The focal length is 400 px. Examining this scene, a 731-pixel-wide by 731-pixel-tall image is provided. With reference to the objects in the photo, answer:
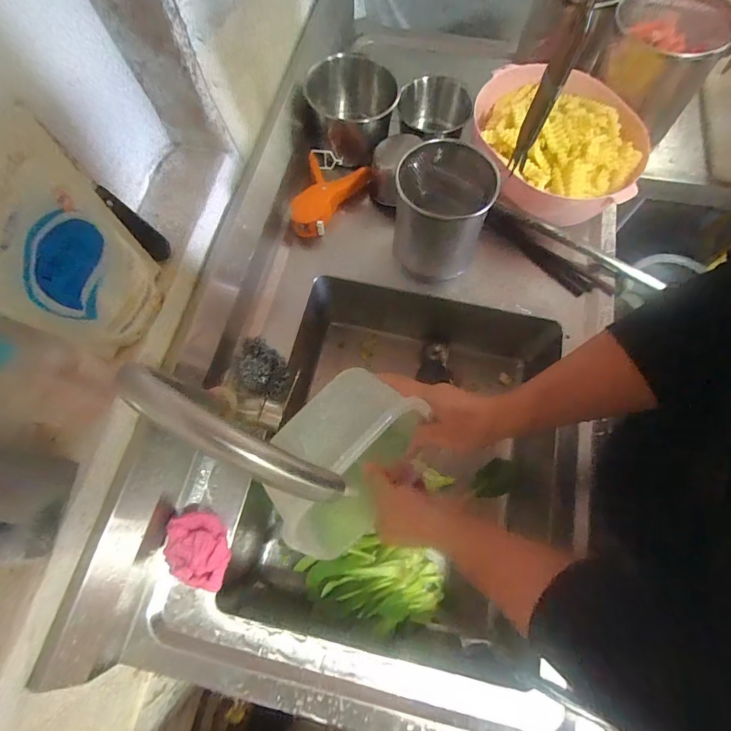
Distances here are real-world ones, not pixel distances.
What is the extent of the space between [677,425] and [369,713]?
44.8cm

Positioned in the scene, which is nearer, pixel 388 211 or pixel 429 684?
pixel 429 684

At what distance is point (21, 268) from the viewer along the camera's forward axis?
345 millimetres

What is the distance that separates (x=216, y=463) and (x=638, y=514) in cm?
48.2

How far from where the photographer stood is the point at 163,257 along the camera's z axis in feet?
1.633

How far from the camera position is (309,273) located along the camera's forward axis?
0.753 metres

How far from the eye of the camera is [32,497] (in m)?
0.388

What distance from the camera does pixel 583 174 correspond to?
23.93 inches

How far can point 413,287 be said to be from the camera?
25.91 inches

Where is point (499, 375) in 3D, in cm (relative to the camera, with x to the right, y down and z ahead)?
(26.3, 2.1, 78.5)

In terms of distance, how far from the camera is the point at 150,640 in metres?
0.475

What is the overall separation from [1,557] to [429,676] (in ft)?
1.516

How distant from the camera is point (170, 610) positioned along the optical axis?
0.491 m

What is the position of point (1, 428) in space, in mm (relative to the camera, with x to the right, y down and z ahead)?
(-335, 58, 368)

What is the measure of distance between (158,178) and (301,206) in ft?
0.699

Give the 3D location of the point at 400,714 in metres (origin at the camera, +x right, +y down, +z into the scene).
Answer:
(0.041, 0.399, 0.458)

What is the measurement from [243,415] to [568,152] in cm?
61.1

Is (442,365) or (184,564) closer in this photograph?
(184,564)

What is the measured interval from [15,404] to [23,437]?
3.5 centimetres

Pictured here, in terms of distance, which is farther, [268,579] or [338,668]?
[268,579]

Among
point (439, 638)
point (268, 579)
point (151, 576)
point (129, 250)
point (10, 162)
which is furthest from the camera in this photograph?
point (268, 579)

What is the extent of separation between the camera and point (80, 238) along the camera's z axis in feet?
1.253

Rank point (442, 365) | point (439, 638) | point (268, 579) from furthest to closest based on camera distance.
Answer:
point (442, 365) → point (268, 579) → point (439, 638)
